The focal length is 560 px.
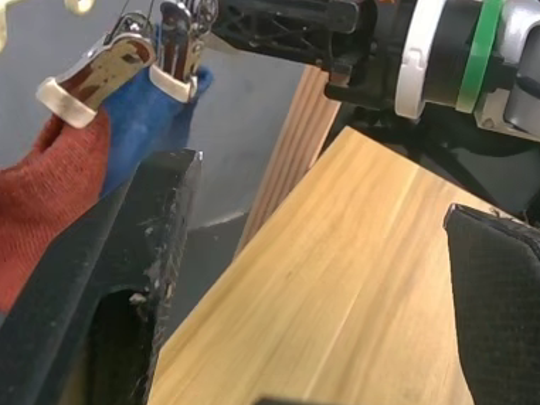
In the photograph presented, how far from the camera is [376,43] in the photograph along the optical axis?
22.5 cm

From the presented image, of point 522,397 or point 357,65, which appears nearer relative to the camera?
point 522,397

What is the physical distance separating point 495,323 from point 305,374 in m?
0.371

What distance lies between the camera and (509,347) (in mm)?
79

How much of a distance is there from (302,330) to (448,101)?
0.289 meters

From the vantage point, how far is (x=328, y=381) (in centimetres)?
43.5

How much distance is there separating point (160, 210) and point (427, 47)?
0.559ft

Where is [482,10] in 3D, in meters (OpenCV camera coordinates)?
(0.084, -0.076, 0.215)

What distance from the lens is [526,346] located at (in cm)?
7.4

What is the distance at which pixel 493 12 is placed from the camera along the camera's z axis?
21.3cm

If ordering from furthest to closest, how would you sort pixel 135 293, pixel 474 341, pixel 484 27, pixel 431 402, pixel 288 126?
1. pixel 288 126
2. pixel 431 402
3. pixel 484 27
4. pixel 474 341
5. pixel 135 293

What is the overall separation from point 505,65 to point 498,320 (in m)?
0.160

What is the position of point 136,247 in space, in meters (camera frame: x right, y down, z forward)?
(-0.016, 0.005, 0.069)

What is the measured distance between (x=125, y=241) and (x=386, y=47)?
181mm

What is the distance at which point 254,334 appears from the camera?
46.5 cm

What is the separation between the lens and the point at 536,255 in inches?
3.06

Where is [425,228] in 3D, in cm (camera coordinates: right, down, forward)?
(16.4, 2.7, 58.8)

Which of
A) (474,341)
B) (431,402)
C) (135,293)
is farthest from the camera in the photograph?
(431,402)

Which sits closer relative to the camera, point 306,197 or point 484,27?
point 484,27

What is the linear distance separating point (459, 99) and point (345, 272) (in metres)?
0.328

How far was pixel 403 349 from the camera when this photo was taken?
1.528 ft

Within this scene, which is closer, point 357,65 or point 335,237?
point 357,65

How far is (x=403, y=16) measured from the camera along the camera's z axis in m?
0.219
